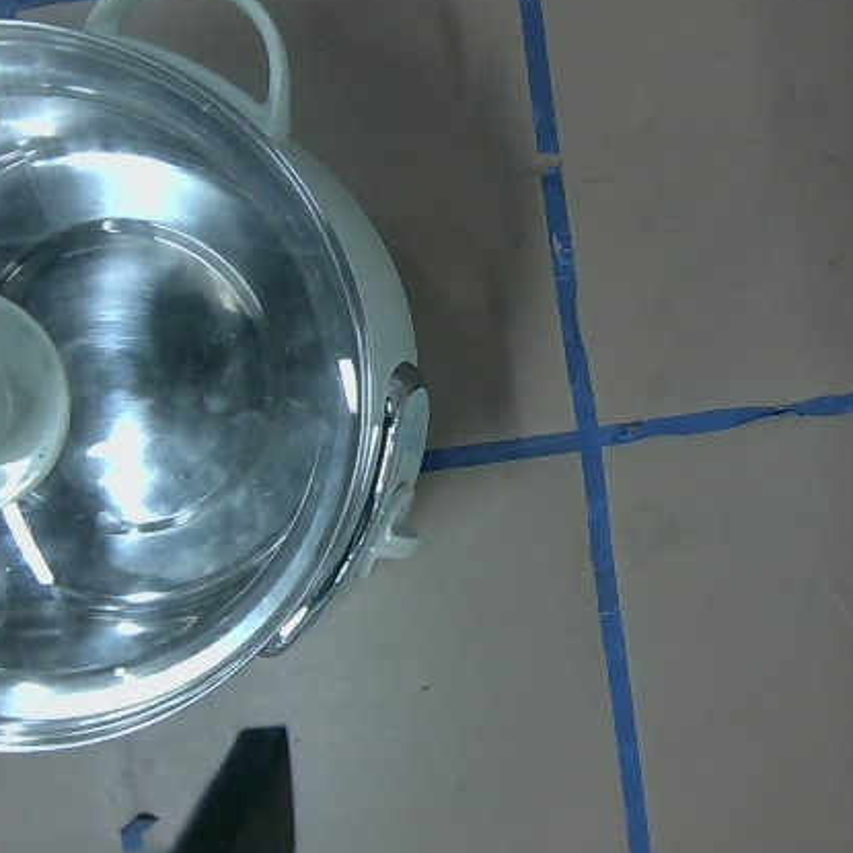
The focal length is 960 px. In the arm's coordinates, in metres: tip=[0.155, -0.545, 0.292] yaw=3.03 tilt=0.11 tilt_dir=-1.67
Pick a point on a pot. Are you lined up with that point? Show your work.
Pot: at (136, 397)
Where the gripper would land: (533, 517)
Gap right in the picture: about -0.148 m
Gap up in the picture: about 0.060 m
Picture right, in the arm's axes = (cos(yaw), sin(yaw)) = (cos(3.03), sin(3.03)) = (-0.994, 0.111)
Picture up, in the arm's axes = (-sin(yaw), cos(yaw)) = (-0.111, -0.994)
Move = gap right * picture right + gap up * picture up = -0.148 * (-0.994, 0.111) + 0.060 * (-0.111, -0.994) = (0.140, -0.076) m
Goal = tip + move = (0.155, -0.545) + (0.140, -0.076) = (0.295, -0.621) m
Distance to move = sqrt(0.140^2 + (-0.076)^2) = 0.159 m
Lined up (within 0.02 m)? 0.159 >= 0.02, so no
